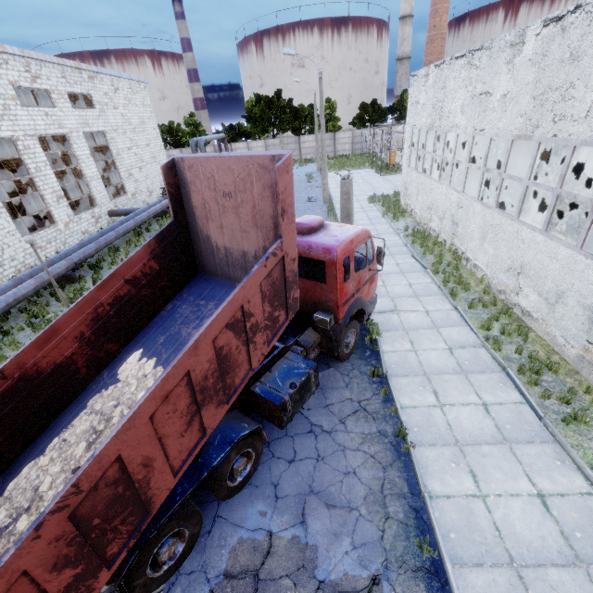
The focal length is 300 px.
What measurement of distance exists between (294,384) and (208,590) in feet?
11.3

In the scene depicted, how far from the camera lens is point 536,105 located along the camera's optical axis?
27.8 feet

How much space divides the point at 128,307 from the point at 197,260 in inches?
71.4

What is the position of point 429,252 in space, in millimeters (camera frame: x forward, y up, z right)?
(14375, 2134, 6446)

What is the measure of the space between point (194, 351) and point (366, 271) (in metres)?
5.48

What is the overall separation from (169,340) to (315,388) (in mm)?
3414

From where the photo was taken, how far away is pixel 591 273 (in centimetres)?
714

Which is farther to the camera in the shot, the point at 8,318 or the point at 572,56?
the point at 8,318

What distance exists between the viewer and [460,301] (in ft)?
35.6

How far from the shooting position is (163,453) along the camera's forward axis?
3846mm

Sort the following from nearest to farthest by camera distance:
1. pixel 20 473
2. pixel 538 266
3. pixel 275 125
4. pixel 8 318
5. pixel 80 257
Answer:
pixel 20 473 < pixel 538 266 < pixel 8 318 < pixel 80 257 < pixel 275 125

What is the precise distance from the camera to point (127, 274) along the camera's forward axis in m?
5.88

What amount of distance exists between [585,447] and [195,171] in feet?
31.6

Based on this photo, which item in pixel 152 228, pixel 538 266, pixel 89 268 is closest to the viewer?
pixel 538 266

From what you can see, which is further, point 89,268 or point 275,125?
point 275,125

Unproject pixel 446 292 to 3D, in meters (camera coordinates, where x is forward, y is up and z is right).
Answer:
(11.21, 0.16, 5.66)

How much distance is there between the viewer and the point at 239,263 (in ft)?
20.1

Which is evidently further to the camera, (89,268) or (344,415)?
(89,268)

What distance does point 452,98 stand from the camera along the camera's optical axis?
13.3 metres

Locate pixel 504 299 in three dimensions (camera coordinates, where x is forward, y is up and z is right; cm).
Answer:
(1055, -12, 740)

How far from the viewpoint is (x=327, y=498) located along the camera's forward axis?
18.7ft

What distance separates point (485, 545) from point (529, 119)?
35.5ft

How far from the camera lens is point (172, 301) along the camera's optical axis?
678 cm
